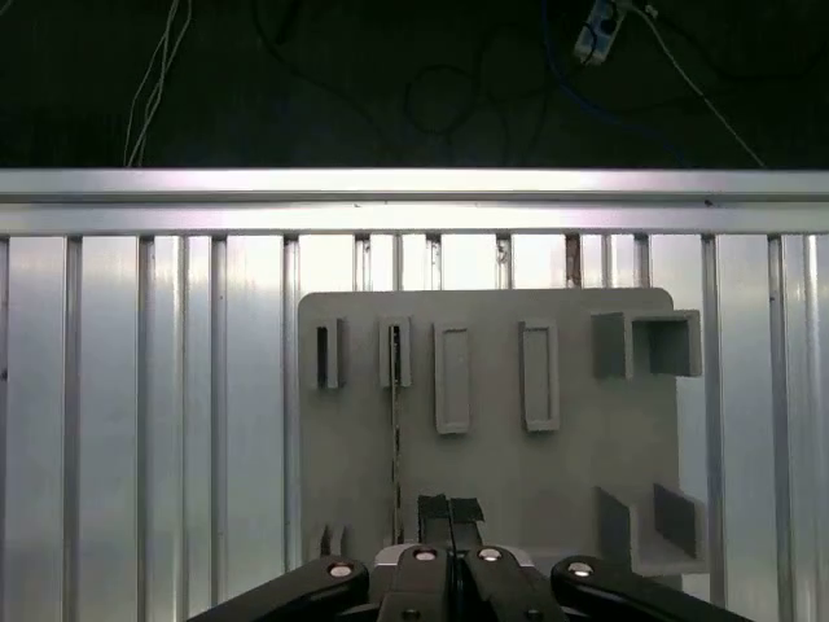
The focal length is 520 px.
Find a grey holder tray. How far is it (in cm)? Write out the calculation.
Position in the image: (536, 394)
Opposite edges: (302, 437), (676, 431)
Apparent span = √((676 − 302)² + (437 − 431)²) = 374 px
Physical span ≈ 20.6 cm
Distance from the camera = focal length × physical span ÷ apparent span = 520 × 20.6 ÷ 374 = 28.6 cm
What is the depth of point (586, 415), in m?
0.281
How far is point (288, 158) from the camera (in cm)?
111.6
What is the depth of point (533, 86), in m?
1.143
